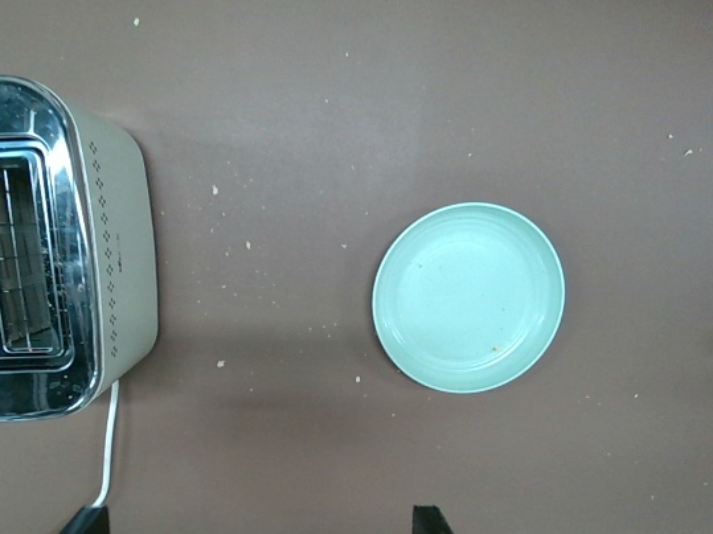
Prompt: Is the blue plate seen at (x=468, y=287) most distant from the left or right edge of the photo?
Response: Left.

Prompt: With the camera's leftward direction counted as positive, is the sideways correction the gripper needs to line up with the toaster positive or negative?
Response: Positive.

